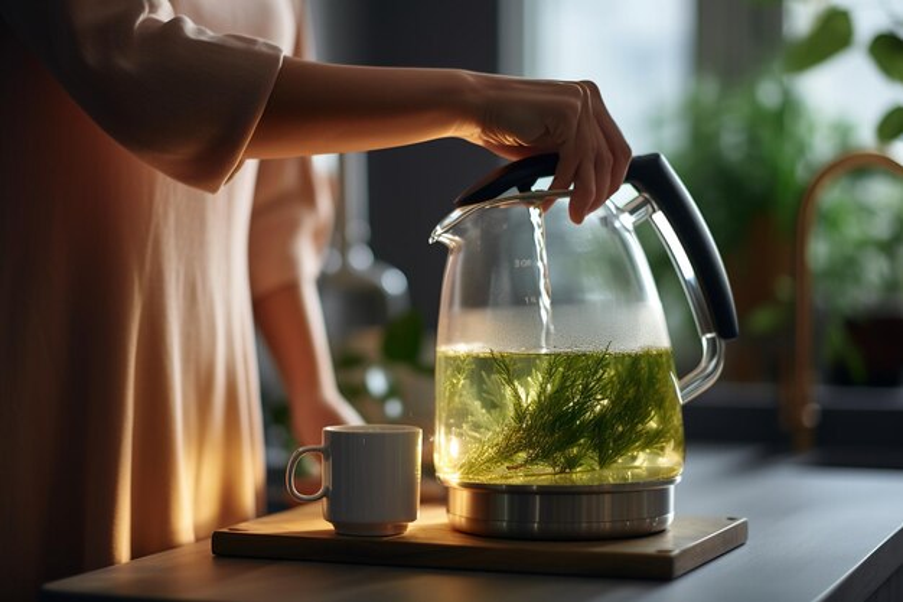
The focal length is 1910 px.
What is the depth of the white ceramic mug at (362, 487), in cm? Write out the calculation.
Edges: (285, 478), (421, 478)
Physical span ≈ 9.1 cm
Span in pixels = 421 - 285 = 136 px
Depth = focal length × physical span / span in pixels = 1910 × 9.1 / 136 = 127.8 cm
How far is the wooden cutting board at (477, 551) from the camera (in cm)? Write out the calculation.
Edges: (218, 531), (733, 548)
Physical span ≈ 33.8 cm
Span in pixels = √((733 - 218)² + (548 - 531)²) = 515 px
Depth = focal length × physical span / span in pixels = 1910 × 33.8 / 515 = 125.4 cm
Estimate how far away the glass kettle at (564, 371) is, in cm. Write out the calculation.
Edges: (555, 154), (555, 540)
Physical span ≈ 26.3 cm
Span in pixels = 540 - 154 = 386 px
Depth = focal length × physical span / span in pixels = 1910 × 26.3 / 386 = 130.1 cm
